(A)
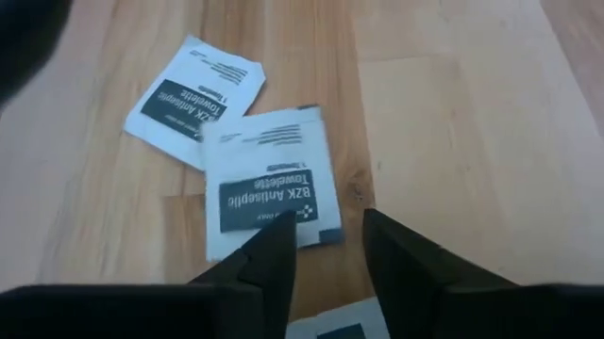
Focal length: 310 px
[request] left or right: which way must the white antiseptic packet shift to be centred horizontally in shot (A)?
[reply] right
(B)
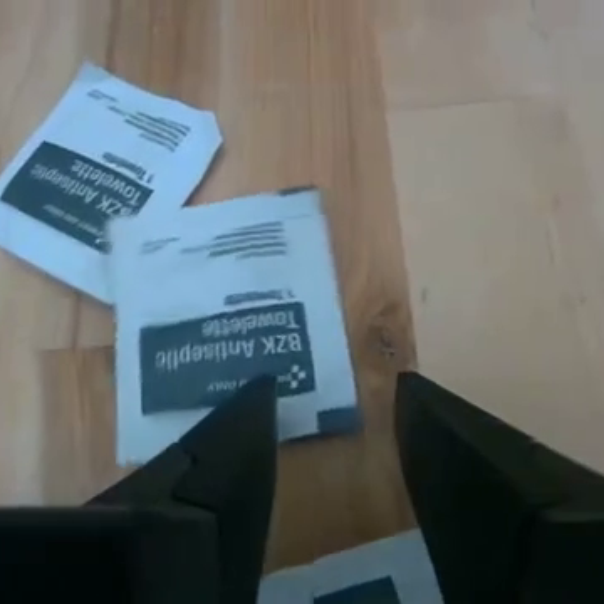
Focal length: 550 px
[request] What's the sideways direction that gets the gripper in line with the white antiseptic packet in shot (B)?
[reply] left
